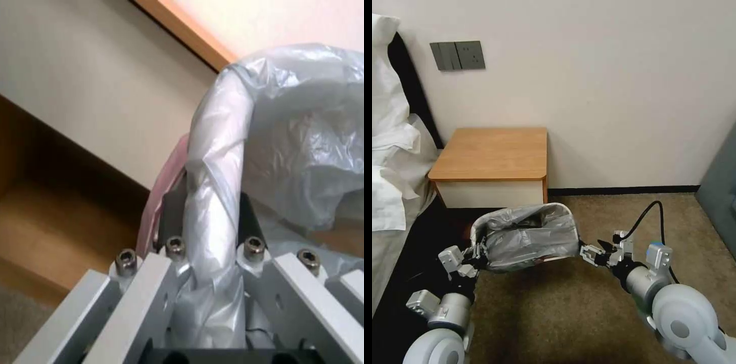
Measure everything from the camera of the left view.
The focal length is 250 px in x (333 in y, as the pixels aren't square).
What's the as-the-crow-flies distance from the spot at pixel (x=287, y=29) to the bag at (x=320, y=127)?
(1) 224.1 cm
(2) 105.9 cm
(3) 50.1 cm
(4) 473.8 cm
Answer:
3
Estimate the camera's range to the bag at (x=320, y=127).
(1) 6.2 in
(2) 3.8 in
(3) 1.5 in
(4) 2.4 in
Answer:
1
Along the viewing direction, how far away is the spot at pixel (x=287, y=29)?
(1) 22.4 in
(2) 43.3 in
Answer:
1
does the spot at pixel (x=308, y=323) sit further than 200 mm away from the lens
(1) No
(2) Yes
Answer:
1
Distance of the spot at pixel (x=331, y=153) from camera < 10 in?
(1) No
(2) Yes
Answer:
2
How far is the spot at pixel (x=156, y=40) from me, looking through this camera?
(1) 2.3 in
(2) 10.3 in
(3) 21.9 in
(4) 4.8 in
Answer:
2
